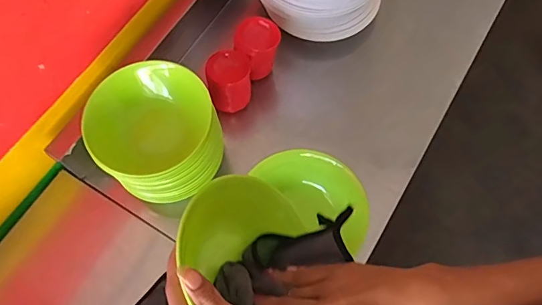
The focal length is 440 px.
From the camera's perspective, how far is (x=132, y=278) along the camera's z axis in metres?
0.796

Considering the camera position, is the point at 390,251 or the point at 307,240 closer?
the point at 307,240

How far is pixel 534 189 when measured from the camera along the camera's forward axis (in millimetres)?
1780

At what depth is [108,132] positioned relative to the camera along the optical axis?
595mm

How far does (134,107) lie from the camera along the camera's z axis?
60.4 centimetres

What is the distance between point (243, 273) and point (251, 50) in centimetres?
41.3

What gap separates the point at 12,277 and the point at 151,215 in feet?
0.765

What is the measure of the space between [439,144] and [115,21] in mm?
1132

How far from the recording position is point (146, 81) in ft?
1.974

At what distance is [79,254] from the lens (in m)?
0.761

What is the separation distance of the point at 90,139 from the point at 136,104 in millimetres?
76

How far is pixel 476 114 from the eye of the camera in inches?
71.31

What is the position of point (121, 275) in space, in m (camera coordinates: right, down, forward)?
(-0.268, 0.222, 0.789)

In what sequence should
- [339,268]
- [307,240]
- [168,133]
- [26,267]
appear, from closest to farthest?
[339,268], [307,240], [168,133], [26,267]

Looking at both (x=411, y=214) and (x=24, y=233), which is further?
(x=411, y=214)

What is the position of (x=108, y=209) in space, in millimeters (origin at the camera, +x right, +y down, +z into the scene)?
(-295, 102, 797)

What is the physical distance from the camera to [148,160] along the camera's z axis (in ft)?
2.029

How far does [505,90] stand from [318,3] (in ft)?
4.314

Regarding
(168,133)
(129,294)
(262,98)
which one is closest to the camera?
(168,133)

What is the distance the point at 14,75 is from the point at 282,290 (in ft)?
1.490

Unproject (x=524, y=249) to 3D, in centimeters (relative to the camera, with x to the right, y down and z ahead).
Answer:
(86.9, 33.1, 150.4)

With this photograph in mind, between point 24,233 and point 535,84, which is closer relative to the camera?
point 24,233

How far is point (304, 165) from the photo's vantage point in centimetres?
61.6
